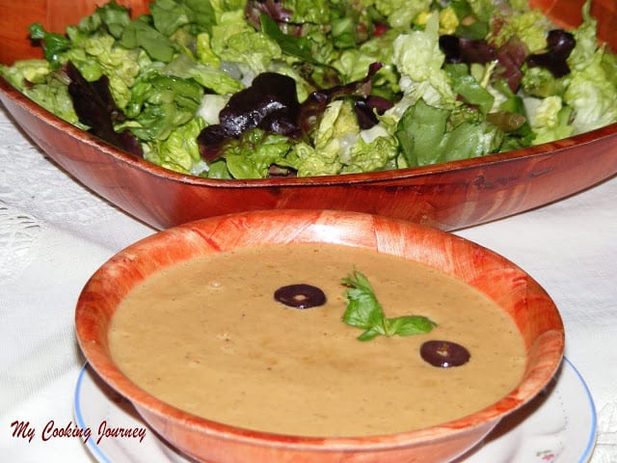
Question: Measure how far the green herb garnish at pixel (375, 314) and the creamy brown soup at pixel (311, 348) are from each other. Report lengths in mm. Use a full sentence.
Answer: The real-world distance between the green herb garnish at pixel (375, 314) and the creamy brown soup at pixel (311, 348) is approximately 23 millimeters.

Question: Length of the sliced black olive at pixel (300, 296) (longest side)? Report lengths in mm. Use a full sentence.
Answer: The overall length of the sliced black olive at pixel (300, 296) works out to 16 millimeters.

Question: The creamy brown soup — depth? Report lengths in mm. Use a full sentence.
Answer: In camera coordinates, the creamy brown soup has a depth of 430 millimeters.

